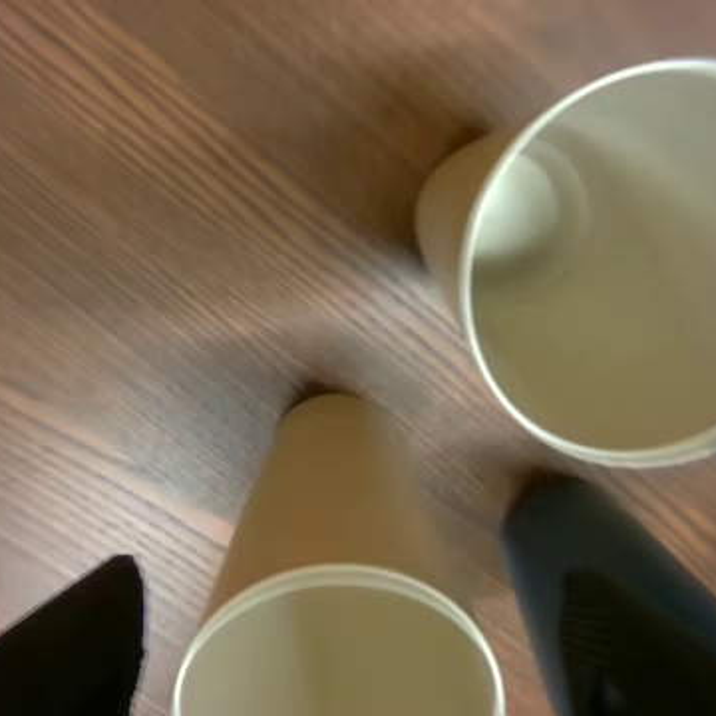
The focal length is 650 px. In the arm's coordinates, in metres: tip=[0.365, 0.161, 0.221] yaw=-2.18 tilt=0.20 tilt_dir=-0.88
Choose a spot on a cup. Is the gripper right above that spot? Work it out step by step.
Cup: pixel (645, 225)
Spot straight below the gripper: (332, 308)
Offset right in the picture: about 0.108 m
Offset up in the picture: about 0.046 m
Picture right, in the arm's axes = (cos(yaw), sin(yaw)) = (cos(-2.18), sin(-2.18)) = (-0.572, -0.820)
Picture up, in the arm's axes = (-sin(yaw), cos(yaw)) = (0.820, -0.572)
Move = offset right * picture right + offset up * picture up = 0.108 * (-0.572, -0.820) + 0.046 * (0.820, -0.572) = (-0.024, -0.115) m
Target = tip + move = (0.365, 0.161) + (-0.024, -0.115) = (0.341, 0.046) m
Distance to move = sqrt((-0.024)^2 + (-0.115)^2) = 0.117 m
Lined up (within 0.02 m)? 0.117 >= 0.02, so no
